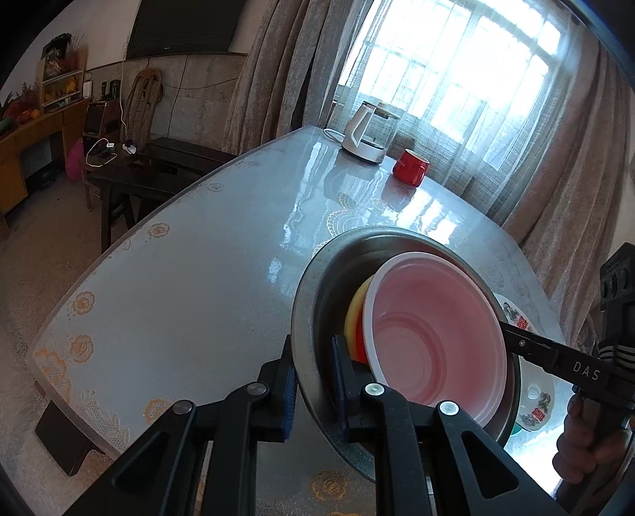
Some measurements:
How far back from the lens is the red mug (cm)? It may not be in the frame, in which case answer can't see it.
57.0
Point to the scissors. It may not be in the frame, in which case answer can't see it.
can't see it
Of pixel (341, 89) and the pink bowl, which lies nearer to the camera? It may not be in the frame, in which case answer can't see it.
pink bowl
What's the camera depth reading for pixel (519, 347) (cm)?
12.6
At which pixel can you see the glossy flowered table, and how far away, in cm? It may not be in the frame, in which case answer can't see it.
(179, 297), 19.0 cm
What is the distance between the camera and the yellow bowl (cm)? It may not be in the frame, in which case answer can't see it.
11.7
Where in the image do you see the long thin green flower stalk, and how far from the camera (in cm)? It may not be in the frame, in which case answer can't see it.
can't see it
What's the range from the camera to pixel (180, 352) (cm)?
16.1
